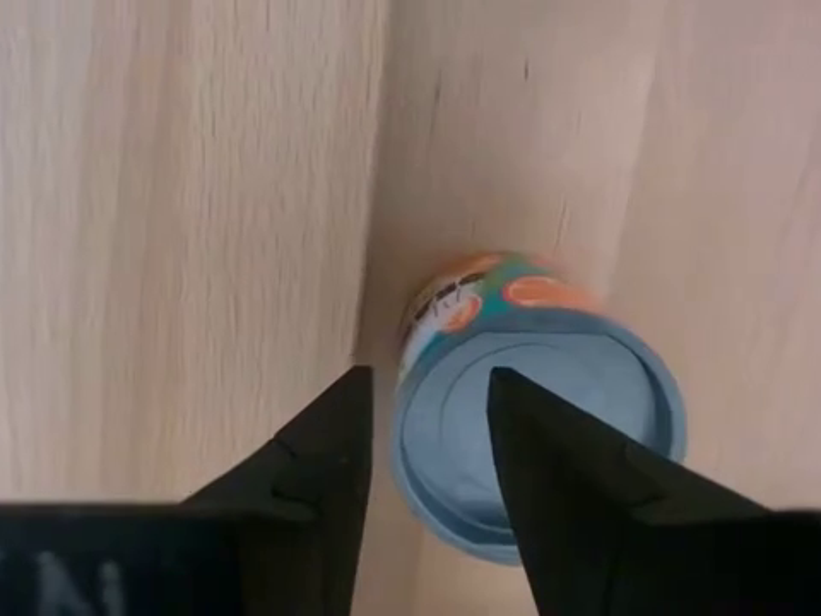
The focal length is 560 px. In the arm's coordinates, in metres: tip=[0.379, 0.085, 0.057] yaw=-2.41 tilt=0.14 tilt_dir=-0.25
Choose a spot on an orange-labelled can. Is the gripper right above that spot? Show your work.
Orange-labelled can: pixel (455, 421)
Going straight down, the gripper lands at: (435, 378)
Offset right in the image ≈ 0.004 m
Offset up in the image ≈ -0.010 m
Image right, in the arm's axes = (cos(yaw), sin(yaw)) = (cos(-2.41), sin(-2.41)) = (-0.744, -0.668)
Image up, in the arm's axes = (-sin(yaw), cos(yaw)) = (0.668, -0.744)
Move = offset right × image right + offset up × image up = 0.004 × (-0.744, -0.668) + (-0.010) × (0.668, -0.744) = (-0.010, 0.005) m
Goal = tip + move = (0.379, 0.085) + (-0.010, 0.005) = (0.369, 0.090) m
Distance to move = √((-0.010)² + 0.005²) = 0.011 m
Lined up (within 0.02 m)? 0.011 < 0.02, so yes
